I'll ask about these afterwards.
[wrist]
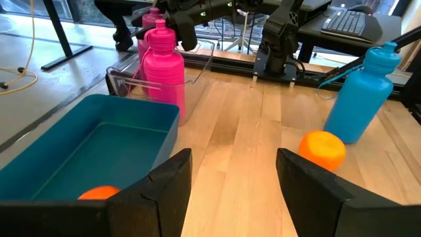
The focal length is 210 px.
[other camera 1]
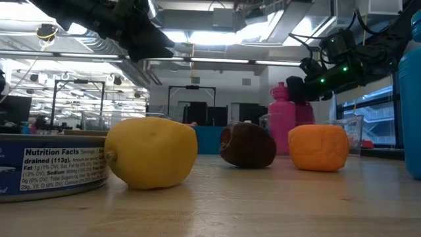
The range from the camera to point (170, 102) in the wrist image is 404 mm.
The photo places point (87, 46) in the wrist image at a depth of 2842 mm.
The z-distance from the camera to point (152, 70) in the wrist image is 371 mm.
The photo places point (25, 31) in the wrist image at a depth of 3085 mm.
